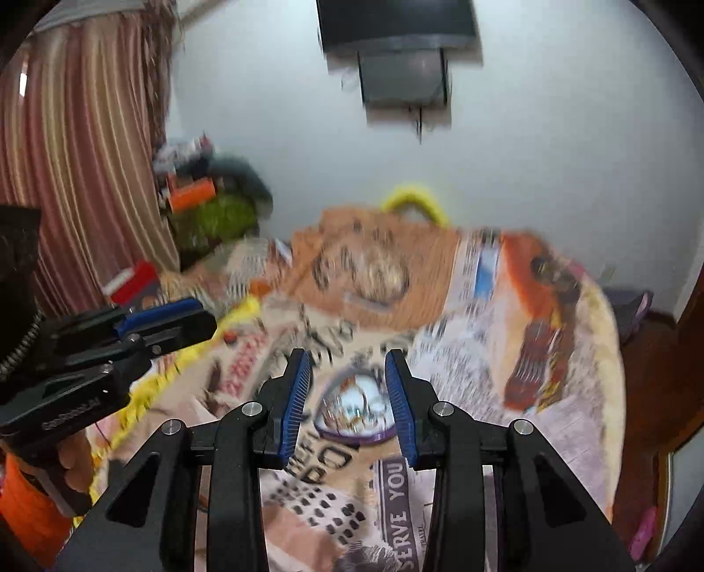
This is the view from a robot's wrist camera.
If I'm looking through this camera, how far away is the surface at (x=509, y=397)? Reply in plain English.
It's 293 millimetres away.
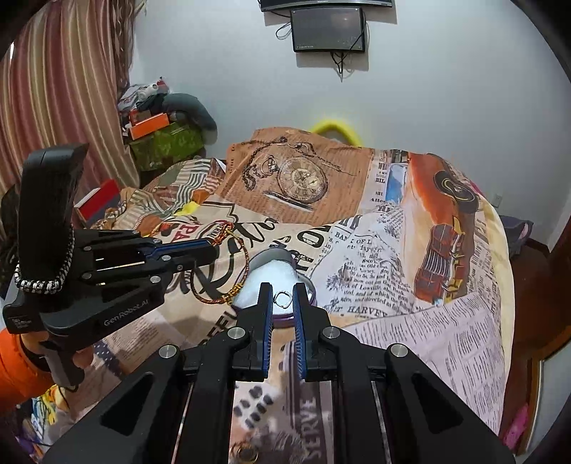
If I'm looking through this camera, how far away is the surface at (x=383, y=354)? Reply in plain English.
It's 68 millimetres away.
